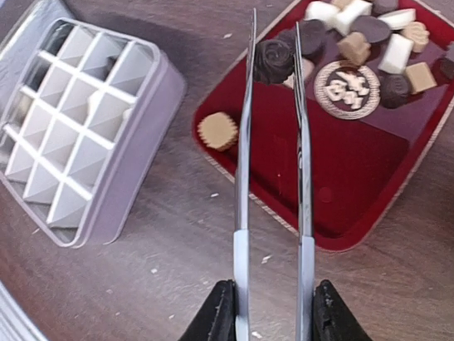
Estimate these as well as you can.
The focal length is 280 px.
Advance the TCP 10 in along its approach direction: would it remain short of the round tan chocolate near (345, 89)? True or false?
false
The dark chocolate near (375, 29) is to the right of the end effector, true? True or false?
true
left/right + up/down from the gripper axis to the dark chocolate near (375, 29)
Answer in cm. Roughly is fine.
right 9 cm, up 9 cm
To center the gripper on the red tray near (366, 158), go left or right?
right
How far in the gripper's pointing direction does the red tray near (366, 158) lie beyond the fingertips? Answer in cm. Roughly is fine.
13 cm
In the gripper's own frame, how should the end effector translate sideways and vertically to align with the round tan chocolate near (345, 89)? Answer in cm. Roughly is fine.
right 6 cm, up 3 cm
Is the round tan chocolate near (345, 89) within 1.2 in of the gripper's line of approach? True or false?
false
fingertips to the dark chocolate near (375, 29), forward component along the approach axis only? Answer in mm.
182 mm
